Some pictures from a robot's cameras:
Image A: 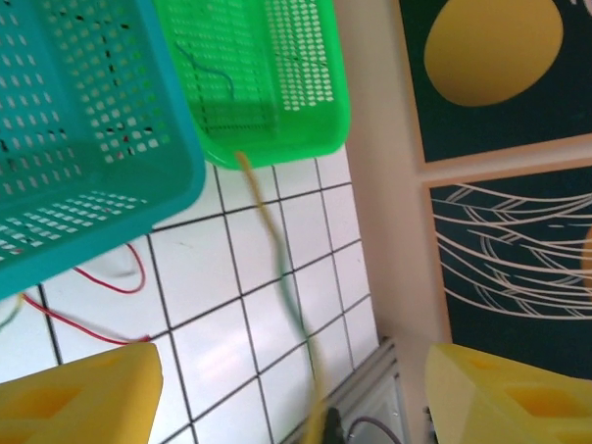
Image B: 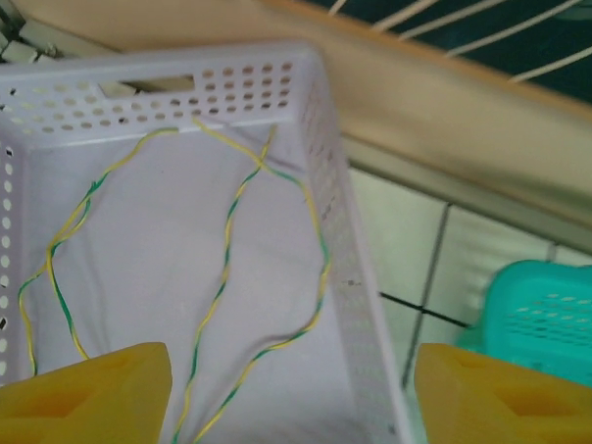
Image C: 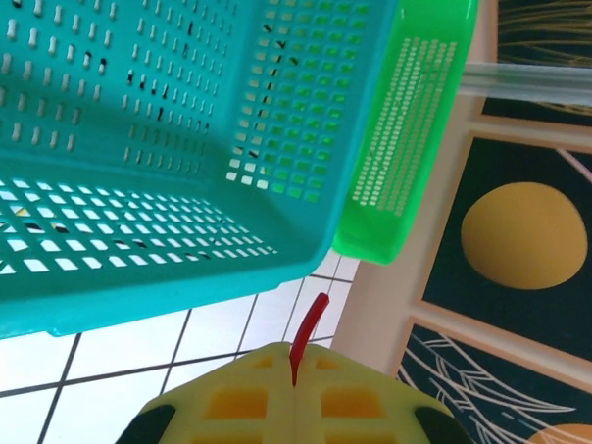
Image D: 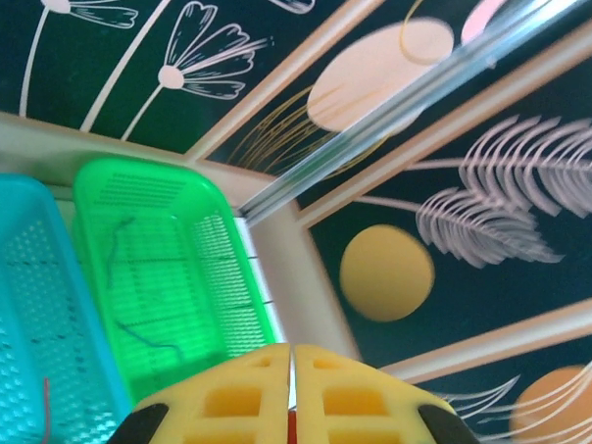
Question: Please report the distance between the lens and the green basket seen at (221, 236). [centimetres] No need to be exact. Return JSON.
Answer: {"value_cm": 67}

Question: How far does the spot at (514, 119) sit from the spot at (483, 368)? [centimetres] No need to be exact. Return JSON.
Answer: {"value_cm": 40}

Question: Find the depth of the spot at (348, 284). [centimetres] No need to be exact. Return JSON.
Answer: {"value_cm": 77}

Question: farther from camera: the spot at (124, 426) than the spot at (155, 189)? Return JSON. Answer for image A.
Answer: {"value": false}

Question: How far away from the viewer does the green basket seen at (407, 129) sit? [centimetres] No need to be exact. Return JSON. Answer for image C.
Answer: {"value_cm": 52}

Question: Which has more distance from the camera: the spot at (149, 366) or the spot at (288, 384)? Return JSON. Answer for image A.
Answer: {"value": "spot at (288, 384)"}

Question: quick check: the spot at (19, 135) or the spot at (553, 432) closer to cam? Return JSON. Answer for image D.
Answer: {"value": "spot at (19, 135)"}

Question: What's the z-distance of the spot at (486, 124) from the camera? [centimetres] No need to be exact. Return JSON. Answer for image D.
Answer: {"value_cm": 64}

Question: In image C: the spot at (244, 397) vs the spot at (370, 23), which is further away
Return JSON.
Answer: {"value": "spot at (370, 23)"}

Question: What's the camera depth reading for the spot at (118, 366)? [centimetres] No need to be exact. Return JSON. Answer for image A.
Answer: {"value_cm": 8}

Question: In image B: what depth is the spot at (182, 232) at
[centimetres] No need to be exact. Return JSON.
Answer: {"value_cm": 31}

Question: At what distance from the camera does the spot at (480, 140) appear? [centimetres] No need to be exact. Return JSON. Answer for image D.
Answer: {"value_cm": 64}

